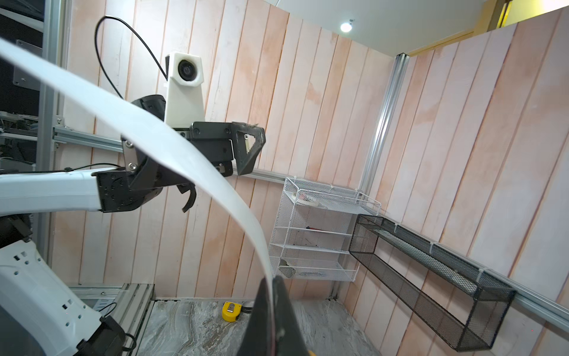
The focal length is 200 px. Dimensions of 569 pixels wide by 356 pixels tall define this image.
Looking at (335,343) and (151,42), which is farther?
(335,343)

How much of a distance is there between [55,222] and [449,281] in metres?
1.000

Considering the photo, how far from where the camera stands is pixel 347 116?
0.765 metres

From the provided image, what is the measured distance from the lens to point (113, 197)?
11.63 inches

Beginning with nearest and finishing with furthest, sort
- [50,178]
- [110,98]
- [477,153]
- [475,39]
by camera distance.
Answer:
1. [110,98]
2. [50,178]
3. [477,153]
4. [475,39]

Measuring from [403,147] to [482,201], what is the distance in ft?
0.885

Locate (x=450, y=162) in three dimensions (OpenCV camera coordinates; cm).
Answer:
(51.0, -3.4, 57.2)

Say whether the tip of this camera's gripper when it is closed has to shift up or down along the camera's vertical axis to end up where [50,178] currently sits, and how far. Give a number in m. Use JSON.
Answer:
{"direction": "up", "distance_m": 0.046}

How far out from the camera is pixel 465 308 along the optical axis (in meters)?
0.491

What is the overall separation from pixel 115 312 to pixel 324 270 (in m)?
0.648

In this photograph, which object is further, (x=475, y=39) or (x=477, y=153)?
(x=475, y=39)

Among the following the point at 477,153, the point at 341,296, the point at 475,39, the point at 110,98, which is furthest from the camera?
the point at 341,296

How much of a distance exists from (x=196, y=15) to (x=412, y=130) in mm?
771

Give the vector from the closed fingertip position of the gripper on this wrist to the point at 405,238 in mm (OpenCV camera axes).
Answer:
(367, 114, 456)

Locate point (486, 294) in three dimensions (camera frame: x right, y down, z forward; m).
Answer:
(0.398, 0.206, 0.371)

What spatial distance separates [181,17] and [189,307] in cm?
80.5

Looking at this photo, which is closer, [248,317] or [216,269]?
[248,317]

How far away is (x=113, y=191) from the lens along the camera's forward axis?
0.293 metres

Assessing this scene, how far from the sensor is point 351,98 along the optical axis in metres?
0.758

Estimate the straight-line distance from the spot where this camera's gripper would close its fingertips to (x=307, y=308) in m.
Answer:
0.770

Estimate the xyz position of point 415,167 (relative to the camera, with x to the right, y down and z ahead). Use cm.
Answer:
(47.3, -2.3, 66.0)

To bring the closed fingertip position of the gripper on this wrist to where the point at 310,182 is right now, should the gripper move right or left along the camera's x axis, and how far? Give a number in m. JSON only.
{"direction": "right", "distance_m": 0.133}

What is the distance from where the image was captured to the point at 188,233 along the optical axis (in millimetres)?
671

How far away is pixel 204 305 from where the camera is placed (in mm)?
643

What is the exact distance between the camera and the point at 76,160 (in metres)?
0.549

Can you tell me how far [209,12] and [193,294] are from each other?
2.829ft

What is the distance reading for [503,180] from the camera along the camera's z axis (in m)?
0.469
